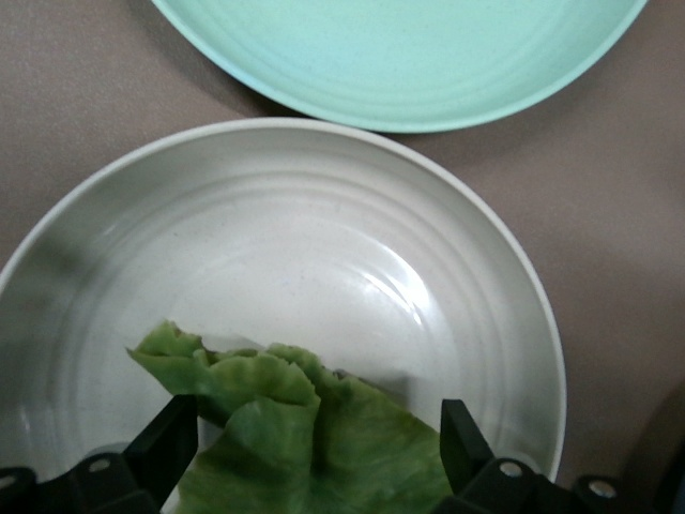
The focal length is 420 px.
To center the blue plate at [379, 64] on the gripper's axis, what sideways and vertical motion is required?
23 mm to the right and 135 mm up.
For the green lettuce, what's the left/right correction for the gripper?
1 mm to the left.
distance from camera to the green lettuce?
144 mm.
